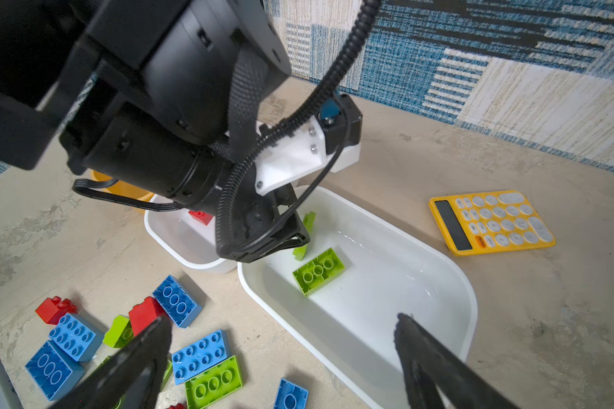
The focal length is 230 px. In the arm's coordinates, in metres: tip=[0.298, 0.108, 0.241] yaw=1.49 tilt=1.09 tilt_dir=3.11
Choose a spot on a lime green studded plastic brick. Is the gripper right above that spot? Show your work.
Lime green studded plastic brick: at (219, 381)
Where the gripper would land: (299, 361)
Error right in the picture ≈ -0.094 m
Error up in the picture ≈ -0.017 m
Picture right, in the arm's axes = (cos(yaw), sin(yaw)) = (cos(1.49), sin(1.49)) = (0.081, 0.997)
Picture up, in the arm's axes = (-sin(yaw), cos(yaw)) = (-0.997, 0.081)
Move = error right * picture right + error up * picture up = -0.094 * (0.081, 0.997) + (-0.017) * (-0.997, 0.081) = (0.009, -0.095) m
Goal = tip + move = (0.298, 0.108) + (0.009, -0.095) = (0.307, 0.013) m
Length of the move = sqrt(0.009^2 + (-0.095)^2) = 0.095 m
Lined up (within 0.02 m)? 0.095 >= 0.02, so no
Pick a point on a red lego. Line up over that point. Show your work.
Red lego: at (53, 308)
Where the gripper would land: (299, 361)
Error right in the picture ≈ -0.334 m
Error up in the picture ≈ 0.061 m
Picture right, in the arm's axes = (cos(yaw), sin(yaw)) = (cos(1.49), sin(1.49)) = (0.081, 0.997)
Picture up, in the arm's axes = (-sin(yaw), cos(yaw)) = (-0.997, 0.081)
Move = error right * picture right + error up * picture up = -0.334 * (0.081, 0.997) + 0.061 * (-0.997, 0.081) = (-0.088, -0.328) m
Goal = tip + move = (0.298, 0.108) + (-0.088, -0.328) = (0.210, -0.220) m
Length of the move = sqrt((-0.088)^2 + (-0.328)^2) = 0.340 m
Lined up to begin with (within 0.02 m)? 0.340 >= 0.02, so no
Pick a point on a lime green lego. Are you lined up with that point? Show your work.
Lime green lego: at (119, 335)
Where the gripper would land: (299, 361)
Error right in the picture ≈ -0.224 m
Error up in the picture ≈ 0.028 m
Picture right, in the arm's axes = (cos(yaw), sin(yaw)) = (cos(1.49), sin(1.49)) = (0.081, 0.997)
Picture up, in the arm's axes = (-sin(yaw), cos(yaw)) = (-0.997, 0.081)
Move = error right * picture right + error up * picture up = -0.224 * (0.081, 0.997) + 0.028 * (-0.997, 0.081) = (-0.046, -0.221) m
Goal = tip + move = (0.298, 0.108) + (-0.046, -0.221) = (0.252, -0.113) m
Length of the move = sqrt((-0.046)^2 + (-0.221)^2) = 0.226 m
Lined up (within 0.02 m)? 0.226 >= 0.02, so no
